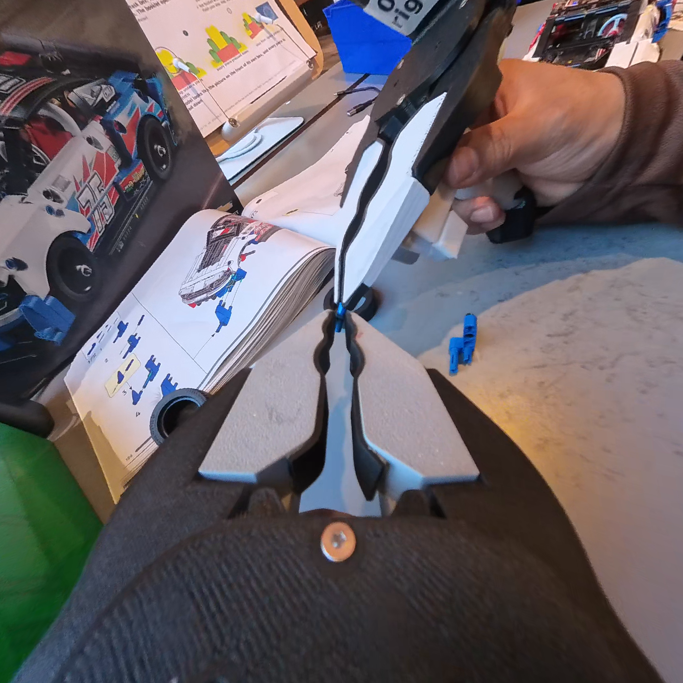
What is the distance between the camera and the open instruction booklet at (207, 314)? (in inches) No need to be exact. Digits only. 10
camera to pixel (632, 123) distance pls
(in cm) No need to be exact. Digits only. 14
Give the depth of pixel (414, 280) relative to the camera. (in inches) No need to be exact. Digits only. 9
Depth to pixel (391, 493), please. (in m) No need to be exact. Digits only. 0.07
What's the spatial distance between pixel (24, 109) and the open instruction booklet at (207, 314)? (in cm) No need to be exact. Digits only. 21
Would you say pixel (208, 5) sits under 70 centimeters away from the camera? yes
